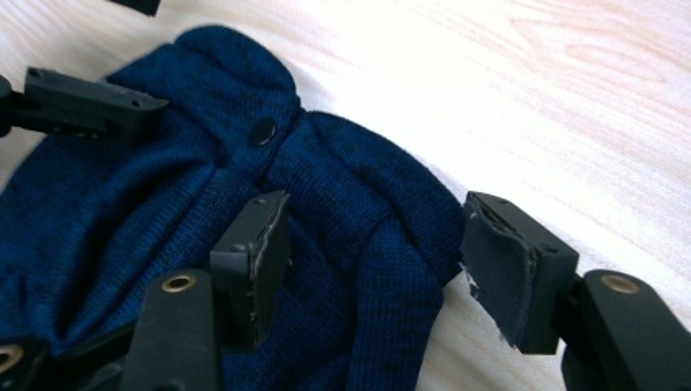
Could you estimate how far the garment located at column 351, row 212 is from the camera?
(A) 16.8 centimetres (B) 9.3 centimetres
(B) 9.3 centimetres
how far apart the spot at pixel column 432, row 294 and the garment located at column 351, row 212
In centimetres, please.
2.9 centimetres.
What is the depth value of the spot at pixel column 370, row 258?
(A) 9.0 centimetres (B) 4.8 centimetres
(A) 9.0 centimetres
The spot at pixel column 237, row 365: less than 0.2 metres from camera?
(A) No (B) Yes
(B) Yes
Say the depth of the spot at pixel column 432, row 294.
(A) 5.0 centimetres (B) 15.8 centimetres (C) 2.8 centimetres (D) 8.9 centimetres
(D) 8.9 centimetres
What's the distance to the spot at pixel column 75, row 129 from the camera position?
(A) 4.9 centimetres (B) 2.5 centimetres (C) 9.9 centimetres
(C) 9.9 centimetres
